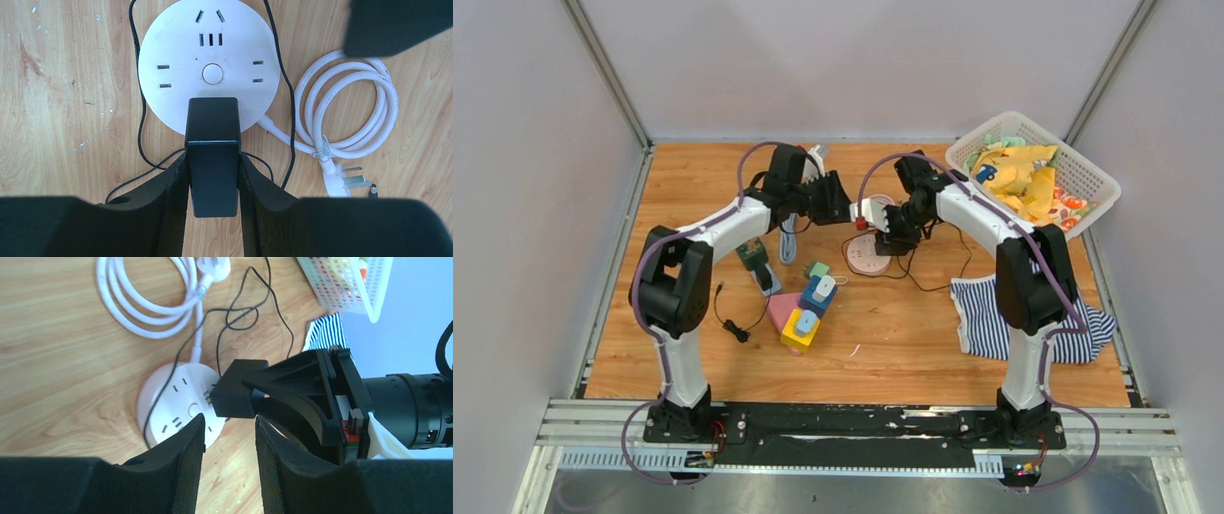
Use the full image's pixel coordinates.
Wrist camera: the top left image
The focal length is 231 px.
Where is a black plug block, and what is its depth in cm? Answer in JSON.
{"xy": [212, 153], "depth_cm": 12.3}
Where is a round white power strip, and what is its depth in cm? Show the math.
Location: (208, 69)
Edges: (138, 69), (277, 62)
Size in pixels = sqrt((277 - 138)**2 + (69 - 62)**2) = 139 px
True size ~ 9.7 cm
Distance from the camera = focal length * true size / size in pixels = 231 * 9.7 / 139 = 16.1 cm
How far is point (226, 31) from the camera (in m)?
0.154
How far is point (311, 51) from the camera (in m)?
0.197
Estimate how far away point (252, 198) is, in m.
0.077
